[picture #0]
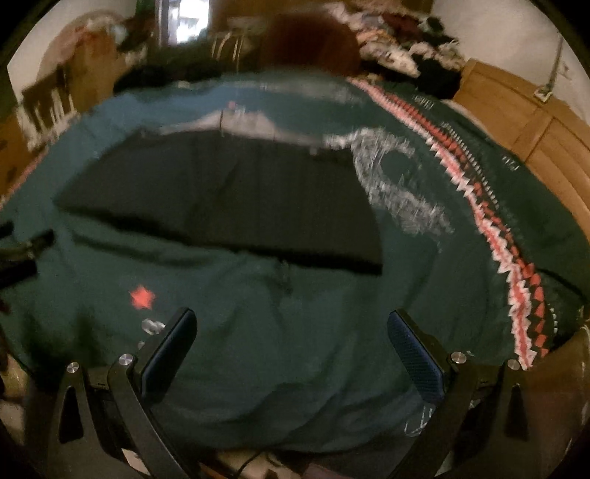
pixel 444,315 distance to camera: 0.230 metres
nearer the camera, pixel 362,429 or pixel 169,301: pixel 362,429
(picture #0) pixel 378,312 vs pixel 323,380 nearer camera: pixel 323,380
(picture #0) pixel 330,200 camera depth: 0.316 metres
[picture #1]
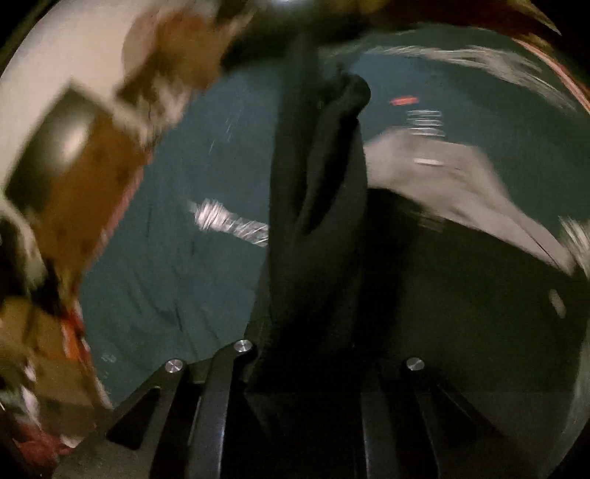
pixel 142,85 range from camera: 1.025 metres
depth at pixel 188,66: 1.003 metres
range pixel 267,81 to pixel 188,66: 1.071 metres
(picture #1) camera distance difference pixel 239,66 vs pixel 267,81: 0.160 metres
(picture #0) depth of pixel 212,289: 0.230 metres
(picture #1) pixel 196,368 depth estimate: 0.078 metres
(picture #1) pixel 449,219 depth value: 0.187 metres
